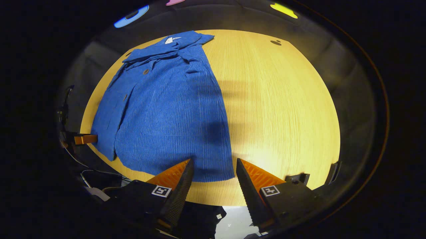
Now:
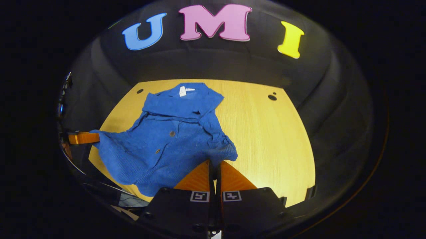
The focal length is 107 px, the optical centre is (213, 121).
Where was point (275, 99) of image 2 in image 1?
[280, 44]
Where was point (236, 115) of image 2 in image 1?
[228, 49]
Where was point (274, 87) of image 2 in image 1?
[277, 38]
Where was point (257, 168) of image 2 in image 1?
[261, 107]
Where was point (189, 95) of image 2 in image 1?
[175, 41]
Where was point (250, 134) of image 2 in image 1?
[247, 65]
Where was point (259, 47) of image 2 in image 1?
out of view
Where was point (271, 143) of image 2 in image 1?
[278, 78]
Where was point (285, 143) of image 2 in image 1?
[297, 84]
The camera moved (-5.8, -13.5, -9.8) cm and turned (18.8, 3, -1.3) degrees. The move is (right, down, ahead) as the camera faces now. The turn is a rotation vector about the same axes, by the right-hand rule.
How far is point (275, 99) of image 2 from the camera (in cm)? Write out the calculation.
Match in image 1: (280, 44)
Lens distortion: too large to triangulate
Depth by eye ≈ 53.2 cm
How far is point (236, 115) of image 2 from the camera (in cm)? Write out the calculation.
Match in image 1: (228, 49)
Lens distortion: too large to triangulate
Depth by eye ≈ 44.2 cm
